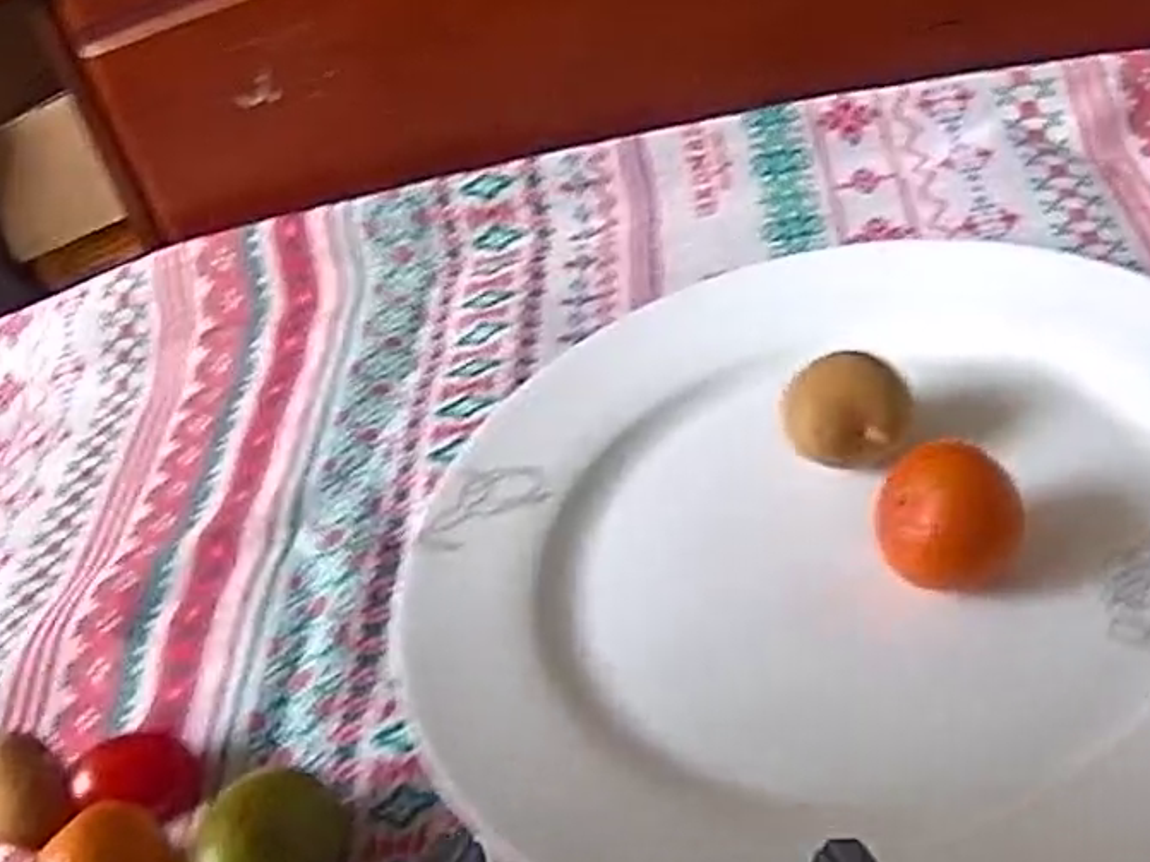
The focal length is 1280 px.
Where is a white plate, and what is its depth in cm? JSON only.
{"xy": [672, 670], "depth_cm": 25.6}
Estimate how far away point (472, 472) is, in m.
0.302
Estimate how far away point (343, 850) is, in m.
0.240
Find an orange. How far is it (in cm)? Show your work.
Pixel: (948, 508)
Edge pixels: (895, 465), (1000, 571)
Size in the image = √((1000 − 895)² + (571 − 465)²) = 149 px
Actual size ≈ 2.9 cm
Distance = focal length × actual size / size in the image = 1280 × 2.9 / 149 = 24.9 cm
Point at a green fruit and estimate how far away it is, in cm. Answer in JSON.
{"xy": [273, 833], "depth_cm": 23.1}
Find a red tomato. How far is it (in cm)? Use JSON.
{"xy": [148, 772], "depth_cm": 26.2}
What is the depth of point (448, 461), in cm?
32.6
